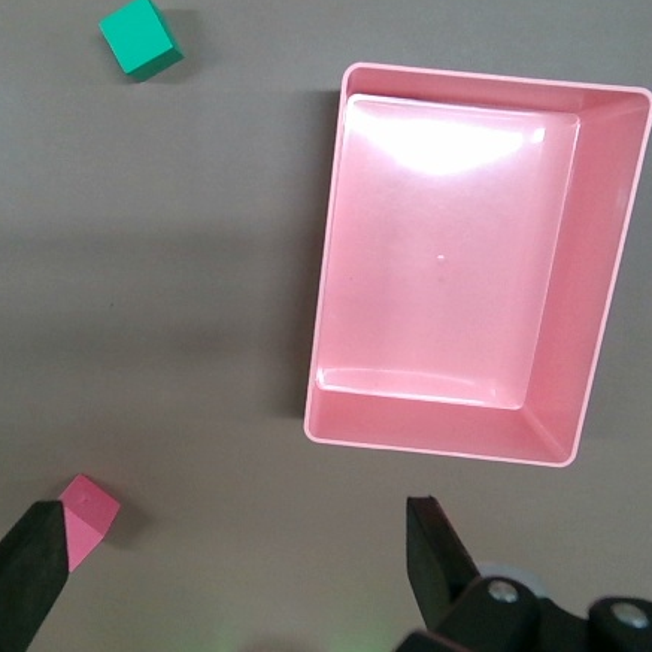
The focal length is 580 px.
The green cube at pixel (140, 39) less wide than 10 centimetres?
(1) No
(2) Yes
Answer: 2
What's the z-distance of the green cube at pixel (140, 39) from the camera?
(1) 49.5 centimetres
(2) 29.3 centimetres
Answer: 1
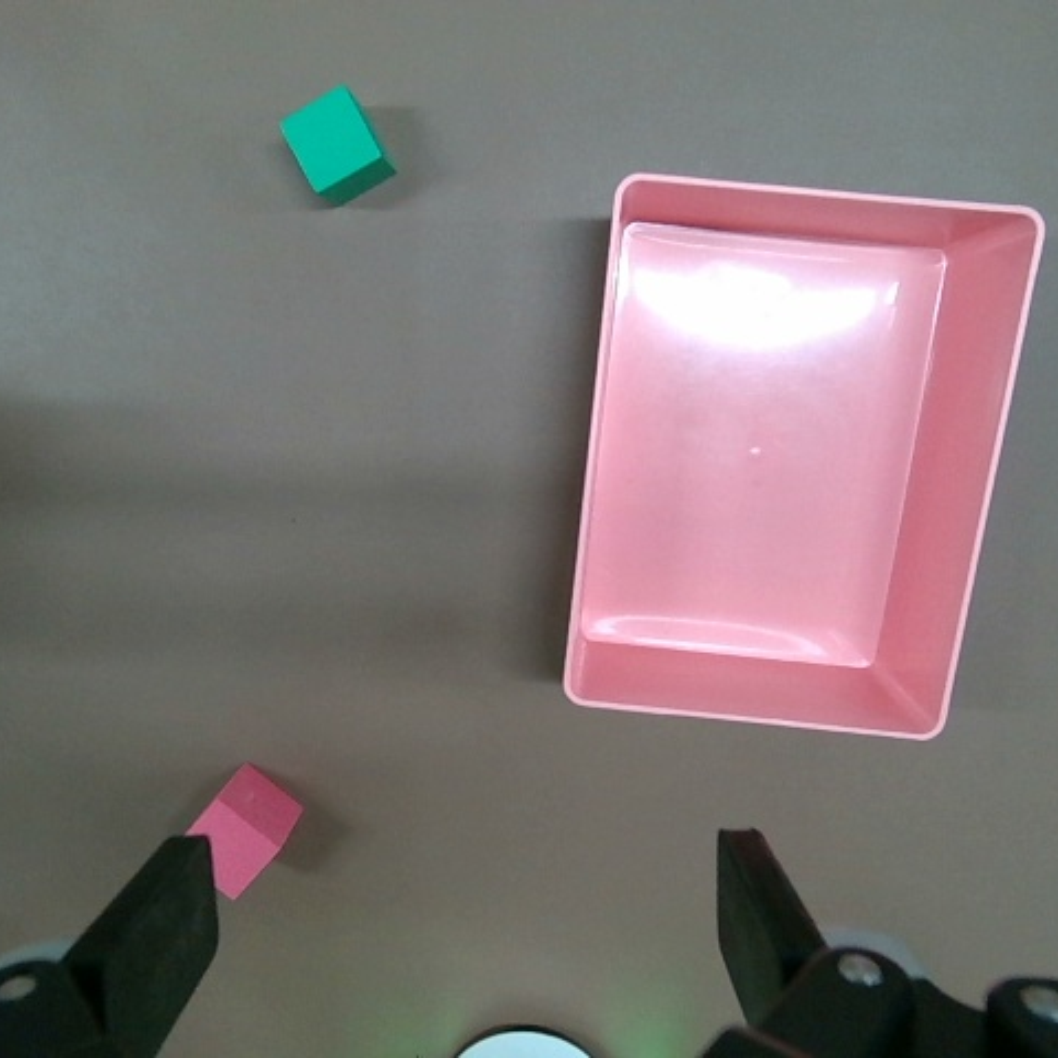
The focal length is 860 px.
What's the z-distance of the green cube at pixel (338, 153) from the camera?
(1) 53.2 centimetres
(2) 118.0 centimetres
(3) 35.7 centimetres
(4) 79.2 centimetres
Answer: 1
